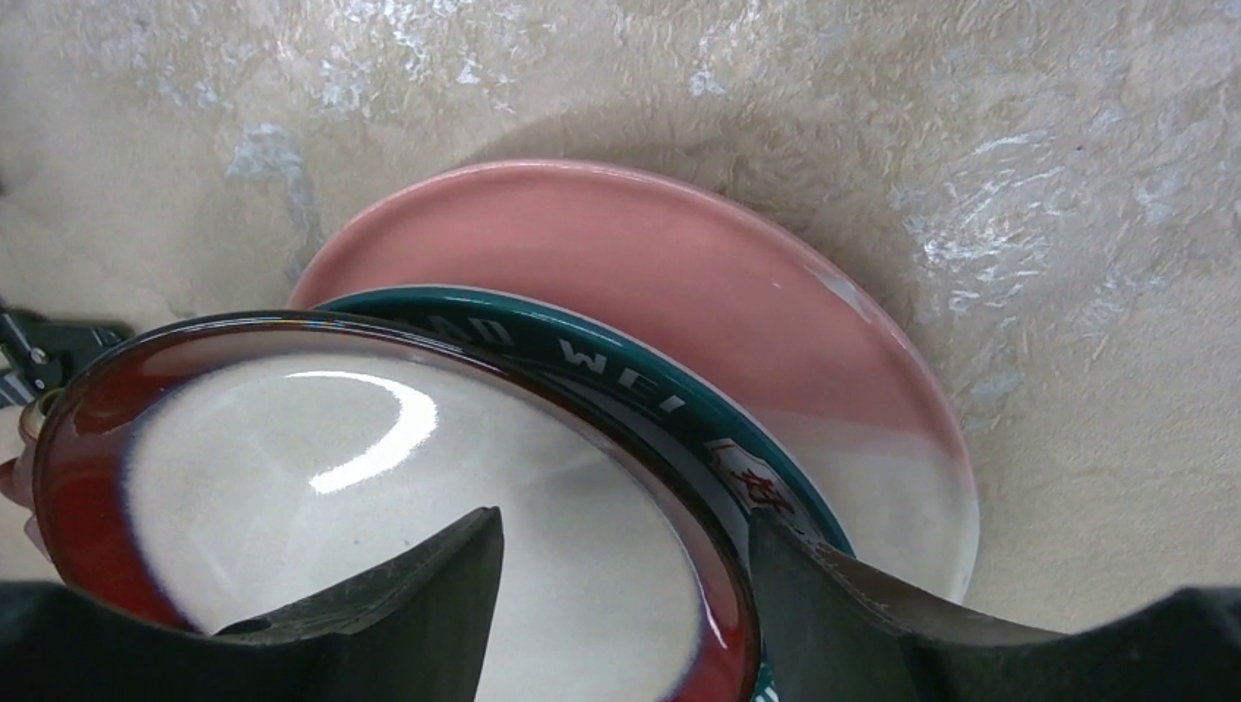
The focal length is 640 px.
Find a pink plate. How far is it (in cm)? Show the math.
Location: (591, 237)
Edge pixels: (388, 198), (966, 457)
Span in the image = √((966 - 388)² + (457 - 198)²) = 633 px
Actual span ≈ 16.1 cm
Depth = focal length × actual span / span in the image = 640 × 16.1 / 633 = 16.3 cm
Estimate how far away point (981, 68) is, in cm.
13.4
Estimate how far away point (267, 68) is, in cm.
18.2
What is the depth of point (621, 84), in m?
0.16
